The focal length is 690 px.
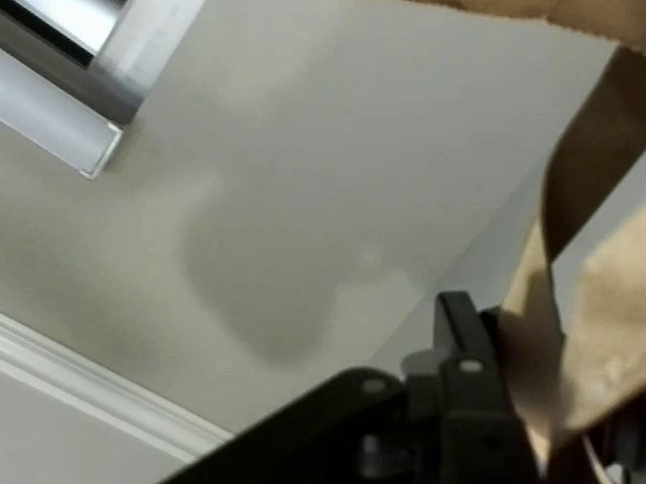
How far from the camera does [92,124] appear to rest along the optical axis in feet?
3.595

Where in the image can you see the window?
(78, 15)

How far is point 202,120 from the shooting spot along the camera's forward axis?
1115mm

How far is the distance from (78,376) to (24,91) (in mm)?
492

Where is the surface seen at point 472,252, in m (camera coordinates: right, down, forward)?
(0.246, 0.018, 1.127)

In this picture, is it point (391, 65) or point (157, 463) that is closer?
point (391, 65)

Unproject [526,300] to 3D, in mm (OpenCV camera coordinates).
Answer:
(45, 13, 151)

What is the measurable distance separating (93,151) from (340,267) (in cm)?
43.2

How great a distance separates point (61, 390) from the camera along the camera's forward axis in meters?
1.237

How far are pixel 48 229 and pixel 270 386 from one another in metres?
0.467

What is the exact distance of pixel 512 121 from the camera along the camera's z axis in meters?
1.076

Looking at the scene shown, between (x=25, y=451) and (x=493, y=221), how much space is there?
85.8 centimetres

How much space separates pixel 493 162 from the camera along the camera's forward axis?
109.9cm

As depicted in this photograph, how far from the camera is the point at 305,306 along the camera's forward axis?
1.202 meters

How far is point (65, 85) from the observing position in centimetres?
112.5

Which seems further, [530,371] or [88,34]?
[88,34]

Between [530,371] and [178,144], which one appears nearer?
[530,371]

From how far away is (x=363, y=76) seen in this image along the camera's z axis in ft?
3.517
